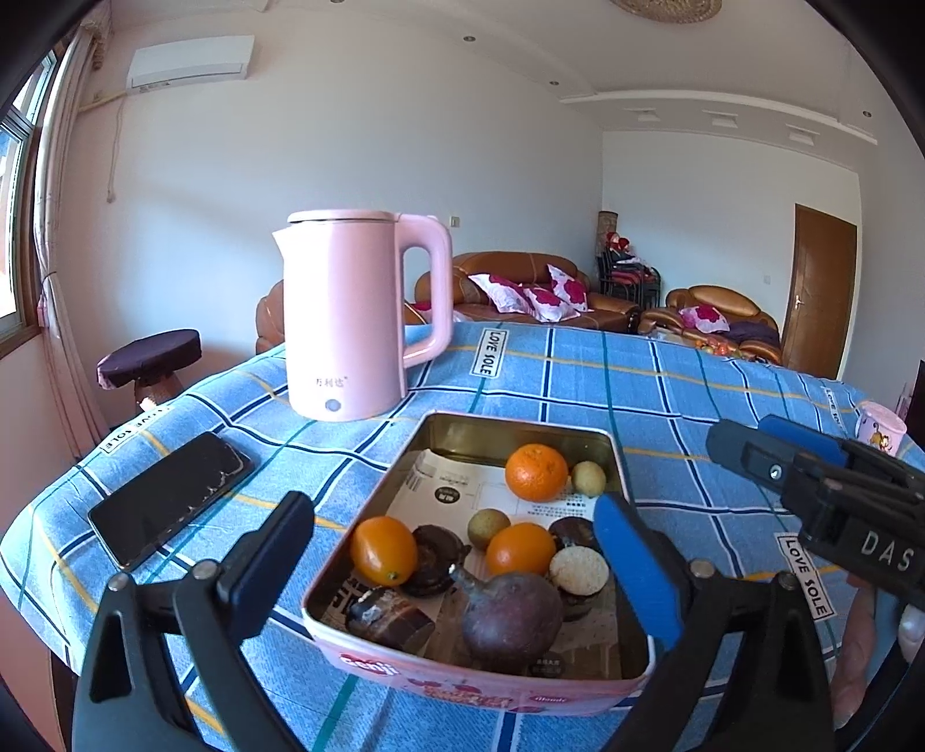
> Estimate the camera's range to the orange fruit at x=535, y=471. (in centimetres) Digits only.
23.9
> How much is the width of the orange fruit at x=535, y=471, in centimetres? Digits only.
4.6
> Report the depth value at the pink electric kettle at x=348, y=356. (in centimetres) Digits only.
34.2
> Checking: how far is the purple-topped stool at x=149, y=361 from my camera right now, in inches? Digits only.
45.0
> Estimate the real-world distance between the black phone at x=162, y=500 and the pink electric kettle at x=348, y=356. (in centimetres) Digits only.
22.5
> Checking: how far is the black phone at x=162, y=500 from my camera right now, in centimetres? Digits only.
20.1
